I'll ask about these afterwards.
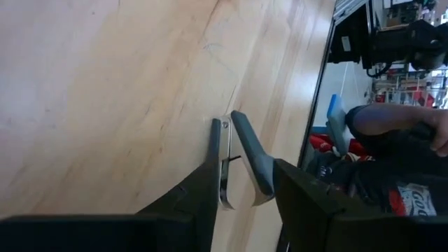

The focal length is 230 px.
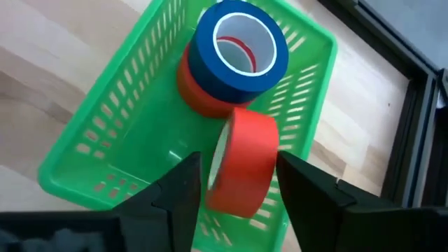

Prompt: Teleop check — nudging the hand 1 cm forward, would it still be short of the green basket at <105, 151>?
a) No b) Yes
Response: b

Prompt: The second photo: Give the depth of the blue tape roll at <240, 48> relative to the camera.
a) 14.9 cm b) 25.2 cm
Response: a

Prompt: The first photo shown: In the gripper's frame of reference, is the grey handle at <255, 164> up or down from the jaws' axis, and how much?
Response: up 0.4 cm

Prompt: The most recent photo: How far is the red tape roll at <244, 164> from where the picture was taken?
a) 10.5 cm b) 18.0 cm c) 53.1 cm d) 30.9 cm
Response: a

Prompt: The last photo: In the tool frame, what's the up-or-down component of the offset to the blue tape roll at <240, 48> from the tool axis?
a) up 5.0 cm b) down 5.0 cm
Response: a

